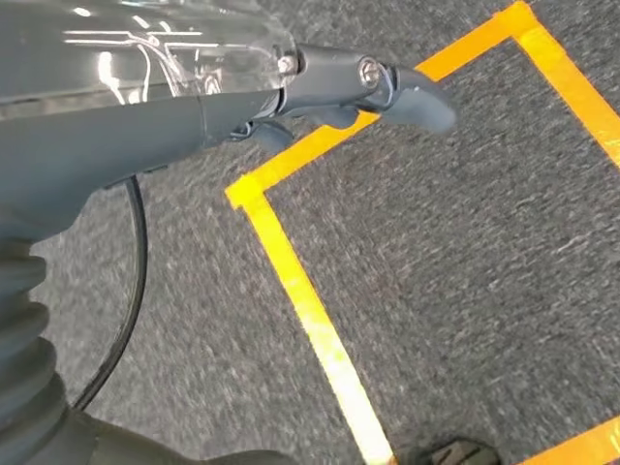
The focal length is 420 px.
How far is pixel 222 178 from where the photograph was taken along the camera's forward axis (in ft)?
2.363

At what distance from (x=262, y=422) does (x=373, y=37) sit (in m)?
0.650

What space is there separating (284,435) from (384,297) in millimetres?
257

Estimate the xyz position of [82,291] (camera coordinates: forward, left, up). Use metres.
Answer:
(0.745, 0.403, -0.104)

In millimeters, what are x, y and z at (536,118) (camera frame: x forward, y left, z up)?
(621, -342, 172)

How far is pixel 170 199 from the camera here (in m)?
0.736

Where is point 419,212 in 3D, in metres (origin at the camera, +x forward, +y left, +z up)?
(0.639, -0.169, 0.031)

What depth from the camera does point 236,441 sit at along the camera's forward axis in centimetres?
64.4

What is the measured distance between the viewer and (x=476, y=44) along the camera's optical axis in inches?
25.89

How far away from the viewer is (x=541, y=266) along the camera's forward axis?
1.936 ft

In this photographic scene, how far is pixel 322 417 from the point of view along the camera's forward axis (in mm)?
624

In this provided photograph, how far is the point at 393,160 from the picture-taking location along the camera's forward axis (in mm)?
659

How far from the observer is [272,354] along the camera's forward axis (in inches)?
25.74

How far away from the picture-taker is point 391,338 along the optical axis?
61.9 cm

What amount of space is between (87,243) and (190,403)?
34.3cm

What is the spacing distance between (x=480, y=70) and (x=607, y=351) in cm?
44.8

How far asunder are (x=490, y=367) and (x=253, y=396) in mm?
355

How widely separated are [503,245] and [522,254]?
2.9 cm
